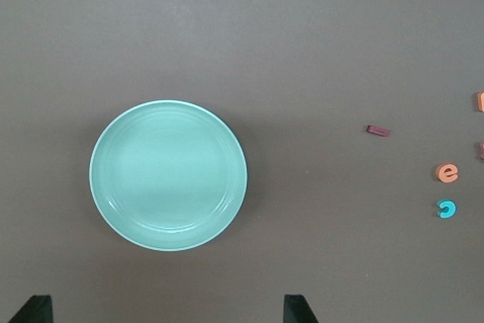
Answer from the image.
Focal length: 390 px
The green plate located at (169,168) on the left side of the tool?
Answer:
yes
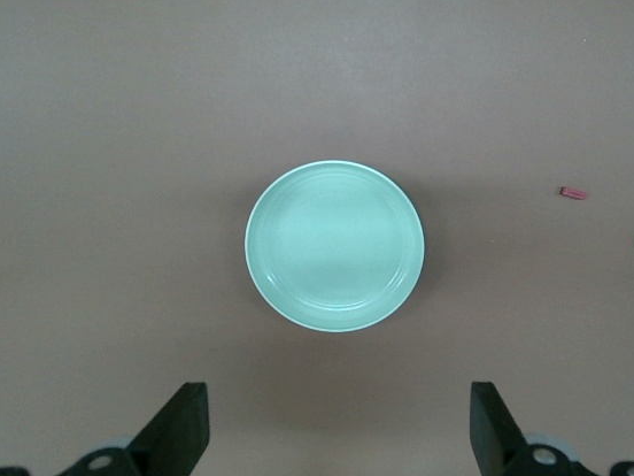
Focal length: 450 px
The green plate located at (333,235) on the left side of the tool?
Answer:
yes
